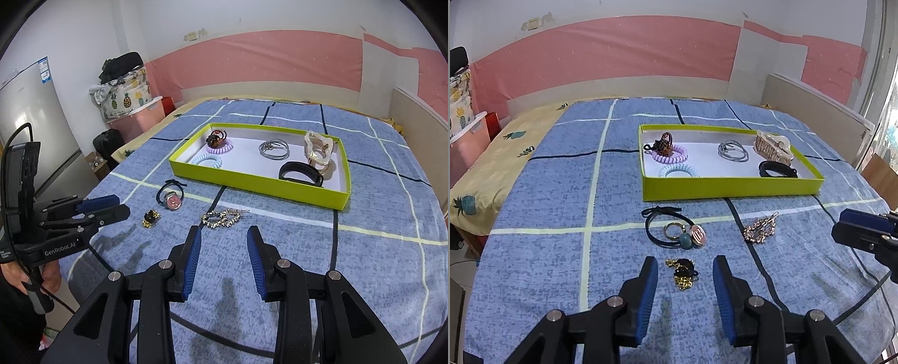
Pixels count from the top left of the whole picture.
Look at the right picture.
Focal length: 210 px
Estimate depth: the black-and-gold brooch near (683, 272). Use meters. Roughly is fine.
It's 0.16m away.
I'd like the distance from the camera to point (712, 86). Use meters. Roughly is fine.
The depth is 1.42m.
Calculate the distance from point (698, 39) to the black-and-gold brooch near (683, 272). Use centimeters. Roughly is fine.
Straight line: 150cm.
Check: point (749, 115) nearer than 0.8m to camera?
Yes
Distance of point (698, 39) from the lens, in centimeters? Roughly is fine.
Point (698, 39) sits about 119cm away.
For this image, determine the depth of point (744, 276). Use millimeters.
Estimated at 162mm.
